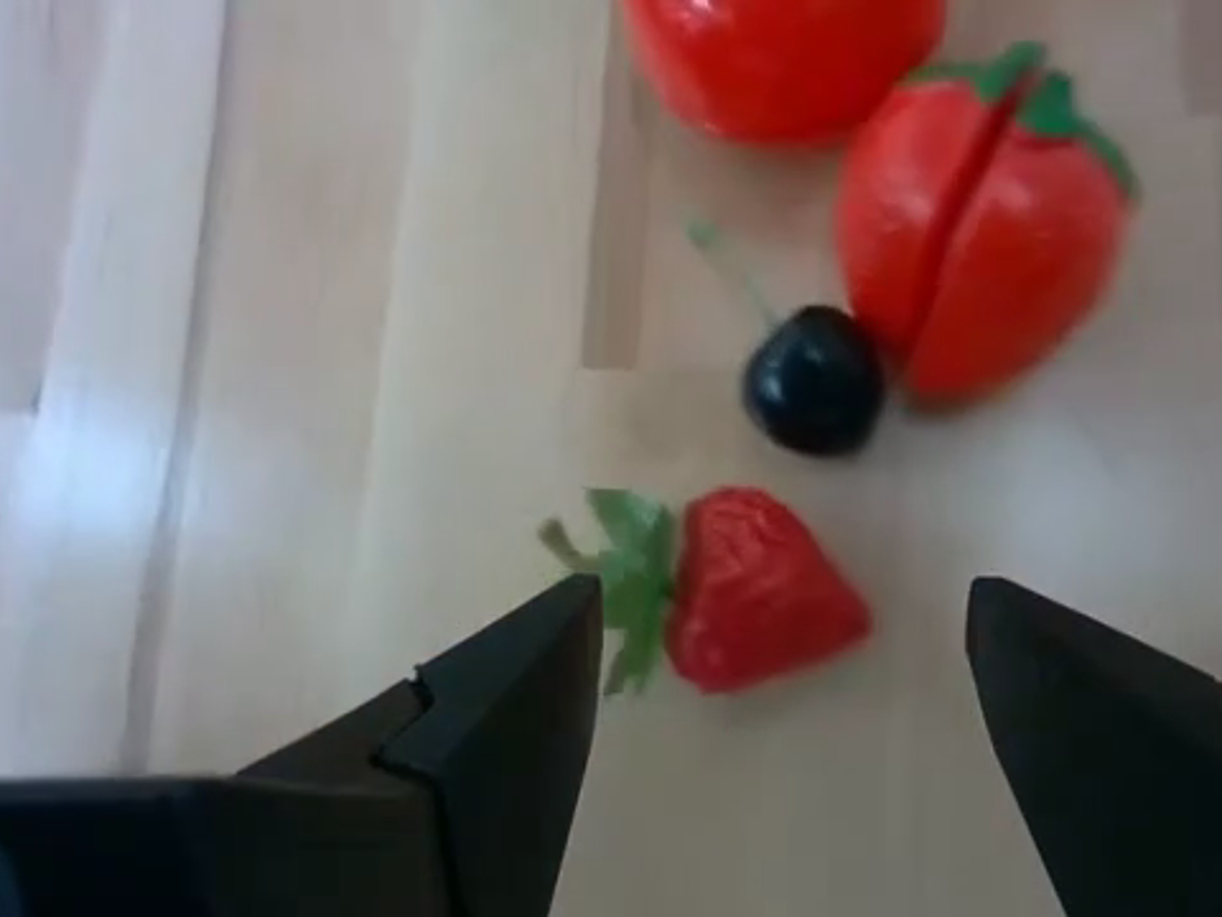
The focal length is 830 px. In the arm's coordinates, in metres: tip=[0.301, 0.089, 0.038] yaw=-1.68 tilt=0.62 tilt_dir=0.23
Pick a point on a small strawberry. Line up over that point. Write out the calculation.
Small strawberry: at (744, 592)
Where the gripper would land: (804, 616)
Gap right in the image: about -0.007 m
Gap up in the image: about 0.003 m
Image right, in the arm's axes = (cos(yaw), sin(yaw)) = (cos(-1.68), sin(-1.68)) = (-0.109, -0.994)
Image up, in the arm's axes = (-sin(yaw), cos(yaw)) = (0.994, -0.109)
Move = gap right * image right + gap up * image up = -0.007 * (-0.109, -0.994) + 0.003 * (0.994, -0.109) = (0.004, 0.007) m
Goal = tip + move = (0.301, 0.089) + (0.004, 0.007) = (0.305, 0.096) m
Length of the move = sqrt(0.004^2 + 0.007^2) = 0.008 m
Lined up before the move (within 0.02 m)? 0.008 < 0.02, so yes
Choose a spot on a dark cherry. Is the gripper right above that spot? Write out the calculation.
Dark cherry: at (813, 383)
Where the gripper would land: (804, 616)
Gap right in the image: about 0.003 m
Gap up in the image: about 0.036 m
Image right, in the arm's axes = (cos(yaw), sin(yaw)) = (cos(-1.68), sin(-1.68)) = (-0.109, -0.994)
Image up, in the arm's axes = (-sin(yaw), cos(yaw)) = (0.994, -0.109)
Move = gap right * image right + gap up * image up = 0.003 * (-0.109, -0.994) + 0.036 * (0.994, -0.109) = (0.035, -0.007) m
Goal = tip + move = (0.301, 0.089) + (0.035, -0.007) = (0.336, 0.082) m
Length of the move = sqrt(0.035^2 + (-0.007)^2) = 0.036 m
Lined up (within 0.02 m)? 0.036 >= 0.02, so no
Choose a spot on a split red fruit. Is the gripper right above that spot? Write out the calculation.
Split red fruit: at (981, 227)
Where the gripper would land: (804, 616)
Gap right in the image: about 0.029 m
Gap up in the image: about 0.048 m
Image right, in the arm's axes = (cos(yaw), sin(yaw)) = (cos(-1.68), sin(-1.68)) = (-0.109, -0.994)
Image up, in the arm's axes = (-sin(yaw), cos(yaw)) = (0.994, -0.109)
Move = gap right * image right + gap up * image up = 0.029 * (-0.109, -0.994) + 0.048 * (0.994, -0.109) = (0.045, -0.034) m
Goal = tip + move = (0.301, 0.089) + (0.045, -0.034) = (0.346, 0.055) m
Length of the move = sqrt(0.045^2 + (-0.034)^2) = 0.056 m
Lined up (within 0.02 m)? 0.056 >= 0.02, so no
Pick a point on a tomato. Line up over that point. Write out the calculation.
Tomato: at (780, 52)
Where the gripper would land: (804, 616)
Gap right in the image: about 0.002 m
Gap up in the image: about 0.083 m
Image right, in the arm's axes = (cos(yaw), sin(yaw)) = (cos(-1.68), sin(-1.68)) = (-0.109, -0.994)
Image up, in the arm's axes = (-sin(yaw), cos(yaw)) = (0.994, -0.109)
Move = gap right * image right + gap up * image up = 0.002 * (-0.109, -0.994) + 0.083 * (0.994, -0.109) = (0.082, -0.011) m
Goal = tip + move = (0.301, 0.089) + (0.082, -0.011) = (0.383, 0.078) m
Length of the move = sqrt(0.082^2 + (-0.011)^2) = 0.083 m
Lined up before the move (within 0.02 m)? 0.083 >= 0.02, so no
